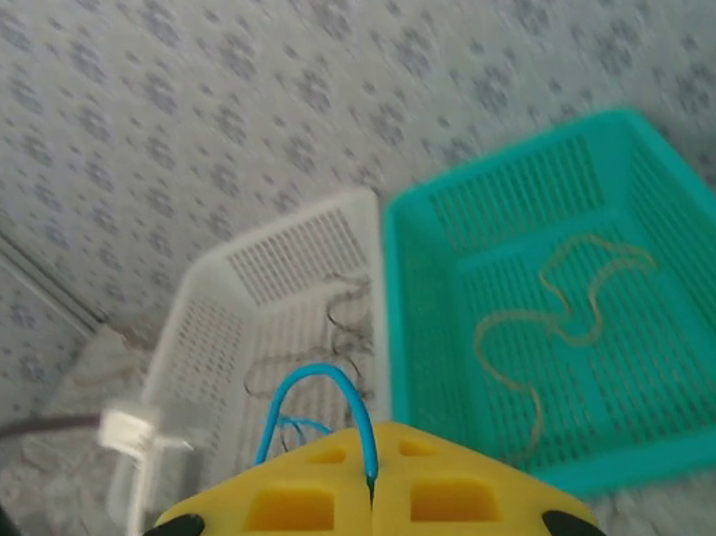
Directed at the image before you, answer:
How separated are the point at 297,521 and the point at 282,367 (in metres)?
0.570

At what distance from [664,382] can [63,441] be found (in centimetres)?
72.7

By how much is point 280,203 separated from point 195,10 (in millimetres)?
249

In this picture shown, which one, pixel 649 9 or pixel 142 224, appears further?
pixel 142 224

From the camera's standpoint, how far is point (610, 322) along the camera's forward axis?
477mm

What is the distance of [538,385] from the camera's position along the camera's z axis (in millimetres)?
467

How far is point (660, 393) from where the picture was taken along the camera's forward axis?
0.414 metres

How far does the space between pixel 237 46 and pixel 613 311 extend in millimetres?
448

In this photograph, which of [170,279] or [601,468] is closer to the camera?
[601,468]

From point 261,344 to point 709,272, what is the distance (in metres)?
0.482

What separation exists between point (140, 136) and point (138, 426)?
1.657 ft

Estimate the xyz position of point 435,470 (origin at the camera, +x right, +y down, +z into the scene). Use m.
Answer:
(0.010, 0.027, 0.074)

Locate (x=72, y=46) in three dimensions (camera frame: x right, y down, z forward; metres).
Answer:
(-0.319, -0.247, 0.599)

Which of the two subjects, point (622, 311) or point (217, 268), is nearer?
point (622, 311)

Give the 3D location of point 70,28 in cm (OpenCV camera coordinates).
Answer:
(-31.2, -26.0, 58.2)

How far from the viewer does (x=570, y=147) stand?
53.9 centimetres

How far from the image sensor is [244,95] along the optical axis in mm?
599

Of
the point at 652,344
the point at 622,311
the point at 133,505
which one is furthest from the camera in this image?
the point at 622,311

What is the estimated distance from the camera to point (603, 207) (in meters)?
0.563

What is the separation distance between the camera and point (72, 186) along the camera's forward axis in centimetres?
76.1

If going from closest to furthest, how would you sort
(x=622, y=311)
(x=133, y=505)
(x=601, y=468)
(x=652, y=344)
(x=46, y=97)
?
(x=133, y=505), (x=601, y=468), (x=652, y=344), (x=622, y=311), (x=46, y=97)

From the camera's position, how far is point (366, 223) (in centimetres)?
63.8

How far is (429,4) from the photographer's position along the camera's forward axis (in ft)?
1.606
